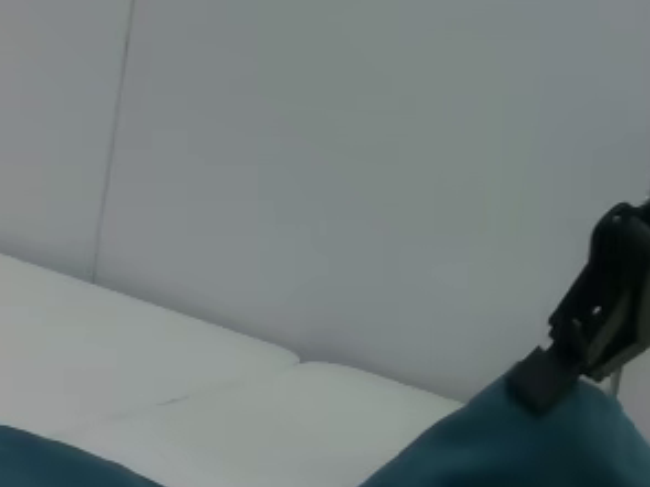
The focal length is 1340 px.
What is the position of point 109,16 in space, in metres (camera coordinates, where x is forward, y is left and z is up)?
(0.960, 0.156, 0.165)

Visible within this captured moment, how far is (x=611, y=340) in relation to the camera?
20.79 inches

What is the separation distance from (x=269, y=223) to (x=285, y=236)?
0.015 metres

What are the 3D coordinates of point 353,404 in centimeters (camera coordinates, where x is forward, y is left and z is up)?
(80.2, -1.7, -9.6)

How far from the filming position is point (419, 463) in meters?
0.551

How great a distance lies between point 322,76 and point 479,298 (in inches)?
7.07

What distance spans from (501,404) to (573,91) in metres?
0.319

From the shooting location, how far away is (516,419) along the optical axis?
541 millimetres

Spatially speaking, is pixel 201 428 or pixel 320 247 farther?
pixel 320 247

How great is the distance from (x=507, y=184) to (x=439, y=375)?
0.130 metres

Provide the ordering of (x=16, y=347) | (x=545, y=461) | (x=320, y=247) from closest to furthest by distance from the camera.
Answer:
1. (x=545, y=461)
2. (x=16, y=347)
3. (x=320, y=247)

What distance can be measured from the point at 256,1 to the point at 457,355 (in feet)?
0.897

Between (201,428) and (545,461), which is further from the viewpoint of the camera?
(201,428)

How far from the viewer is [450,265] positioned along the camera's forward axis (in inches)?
33.70

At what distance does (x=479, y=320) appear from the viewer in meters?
0.850

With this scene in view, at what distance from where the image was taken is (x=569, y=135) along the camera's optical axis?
81.6cm

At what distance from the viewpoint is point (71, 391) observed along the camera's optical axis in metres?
0.719

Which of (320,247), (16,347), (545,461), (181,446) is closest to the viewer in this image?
(545,461)

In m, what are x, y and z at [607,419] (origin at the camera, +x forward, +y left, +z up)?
(0.540, -0.110, -0.069)

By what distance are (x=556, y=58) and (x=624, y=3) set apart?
5.0 centimetres

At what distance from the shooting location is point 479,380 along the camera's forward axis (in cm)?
85.1

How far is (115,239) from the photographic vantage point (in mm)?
972

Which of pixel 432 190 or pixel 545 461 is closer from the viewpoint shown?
pixel 545 461
